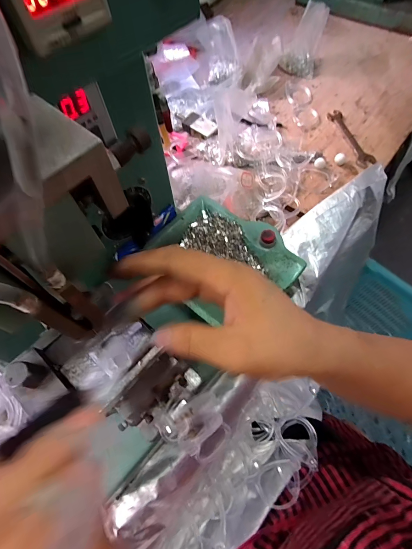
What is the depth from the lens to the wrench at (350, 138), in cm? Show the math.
Opposite edges: (331, 112), (370, 164)
True size across the line of sight: about 15.2 cm
Apparent size = sqrt((370 - 331)^2 + (164 - 112)^2) = 65 px
Focal length: about 290 px
Depth = focal length * true size / apparent size = 290 * 15.2 / 65 = 67.8 cm
